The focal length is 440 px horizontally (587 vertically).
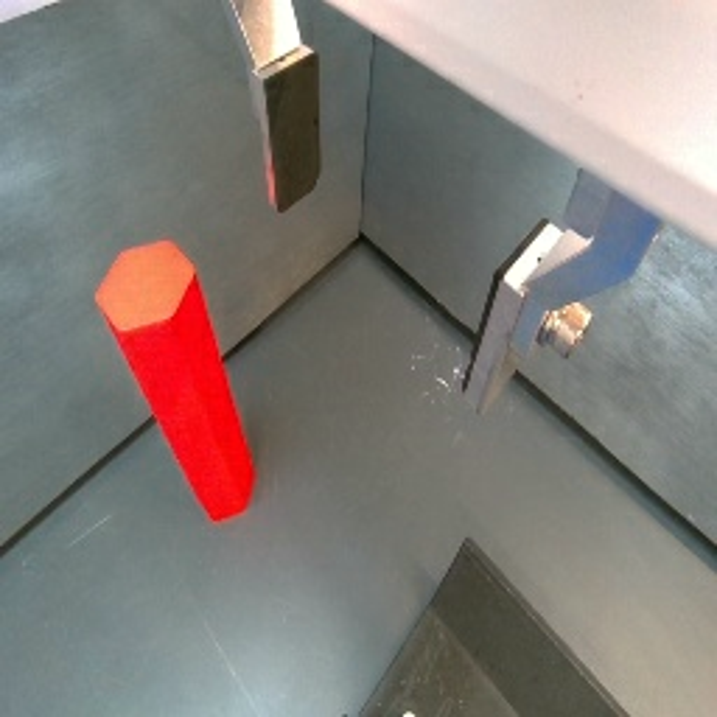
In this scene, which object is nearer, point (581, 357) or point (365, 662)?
point (365, 662)

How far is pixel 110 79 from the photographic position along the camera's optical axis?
0.30m

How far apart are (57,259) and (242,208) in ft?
0.43

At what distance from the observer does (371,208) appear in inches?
16.00

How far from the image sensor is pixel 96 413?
30.1 cm

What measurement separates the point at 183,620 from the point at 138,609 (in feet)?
0.10

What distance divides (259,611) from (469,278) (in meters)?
0.24

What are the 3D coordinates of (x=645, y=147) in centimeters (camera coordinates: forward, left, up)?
(5.9, -4.0, 2.2)

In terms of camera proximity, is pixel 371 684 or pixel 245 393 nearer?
pixel 371 684

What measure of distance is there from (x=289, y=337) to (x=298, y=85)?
0.24m

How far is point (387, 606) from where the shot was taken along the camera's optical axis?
26.8 cm

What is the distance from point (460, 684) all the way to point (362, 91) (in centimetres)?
36.2

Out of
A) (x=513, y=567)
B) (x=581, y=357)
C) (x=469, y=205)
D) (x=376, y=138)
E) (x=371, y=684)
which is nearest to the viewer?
(x=371, y=684)

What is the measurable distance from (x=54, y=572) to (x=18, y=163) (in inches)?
7.73

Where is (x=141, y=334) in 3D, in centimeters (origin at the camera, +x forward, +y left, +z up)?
(17.6, 8.4, 0.8)

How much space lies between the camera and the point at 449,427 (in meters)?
0.33

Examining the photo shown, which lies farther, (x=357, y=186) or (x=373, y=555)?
(x=357, y=186)

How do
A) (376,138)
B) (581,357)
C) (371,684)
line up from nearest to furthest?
1. (371,684)
2. (581,357)
3. (376,138)

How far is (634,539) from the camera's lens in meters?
0.29

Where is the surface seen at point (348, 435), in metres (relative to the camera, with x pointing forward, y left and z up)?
(0.322, 0.001, -0.041)

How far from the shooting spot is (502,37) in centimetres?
6.7

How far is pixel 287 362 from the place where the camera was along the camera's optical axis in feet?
1.16

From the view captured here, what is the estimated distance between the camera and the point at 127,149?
306 mm
